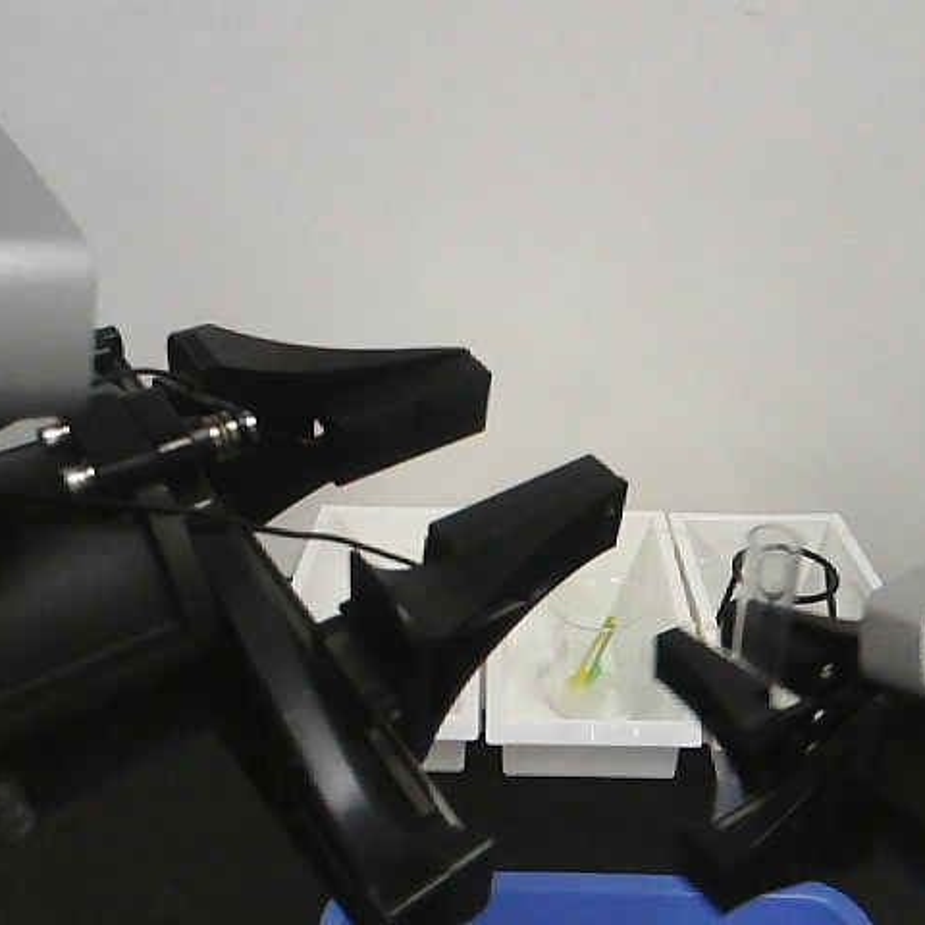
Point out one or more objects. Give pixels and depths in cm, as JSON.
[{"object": "glass beaker in middle bin", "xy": [594, 687], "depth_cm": 80.1}]
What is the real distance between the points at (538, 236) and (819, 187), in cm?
24.1
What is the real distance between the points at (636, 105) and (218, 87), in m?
0.344
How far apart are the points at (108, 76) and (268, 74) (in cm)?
13.0
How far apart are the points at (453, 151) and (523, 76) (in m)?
0.082
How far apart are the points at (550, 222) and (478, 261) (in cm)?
7.1
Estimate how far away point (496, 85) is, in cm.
77.0
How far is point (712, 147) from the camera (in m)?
0.789
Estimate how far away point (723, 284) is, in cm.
83.5
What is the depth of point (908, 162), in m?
0.794
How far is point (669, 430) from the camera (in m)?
0.892
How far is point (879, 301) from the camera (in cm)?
84.6
